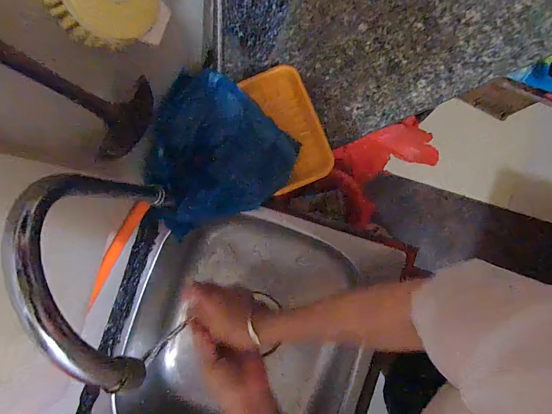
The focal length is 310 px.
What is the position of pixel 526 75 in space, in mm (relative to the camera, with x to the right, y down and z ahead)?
(690, -362, 863)

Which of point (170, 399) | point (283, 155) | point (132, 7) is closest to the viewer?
point (132, 7)

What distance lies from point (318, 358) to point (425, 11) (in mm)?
584

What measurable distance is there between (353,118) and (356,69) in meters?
0.08

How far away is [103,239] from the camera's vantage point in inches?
14.38

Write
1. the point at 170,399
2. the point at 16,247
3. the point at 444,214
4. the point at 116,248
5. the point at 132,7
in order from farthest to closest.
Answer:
the point at 444,214
the point at 170,399
the point at 116,248
the point at 132,7
the point at 16,247

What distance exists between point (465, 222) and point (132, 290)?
117.4cm

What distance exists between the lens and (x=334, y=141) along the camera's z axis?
18.32 inches

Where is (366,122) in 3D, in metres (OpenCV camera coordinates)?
(0.135, -0.126, 0.469)

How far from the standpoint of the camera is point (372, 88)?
0.47 m

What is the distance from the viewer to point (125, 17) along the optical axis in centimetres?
22.8

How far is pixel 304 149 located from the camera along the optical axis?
1.495 feet

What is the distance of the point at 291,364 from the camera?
551mm

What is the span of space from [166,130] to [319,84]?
0.792ft

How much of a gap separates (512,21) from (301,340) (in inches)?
23.70

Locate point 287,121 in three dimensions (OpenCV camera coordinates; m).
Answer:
(0.017, -0.123, 0.453)

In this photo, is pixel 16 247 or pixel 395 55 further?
pixel 395 55

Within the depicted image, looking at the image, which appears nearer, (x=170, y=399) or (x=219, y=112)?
(x=219, y=112)

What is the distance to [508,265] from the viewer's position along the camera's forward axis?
3.755 feet

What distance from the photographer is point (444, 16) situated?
470 mm

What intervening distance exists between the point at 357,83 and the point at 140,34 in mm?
331

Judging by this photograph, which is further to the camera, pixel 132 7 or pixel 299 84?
pixel 299 84

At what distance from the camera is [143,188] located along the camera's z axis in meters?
0.37
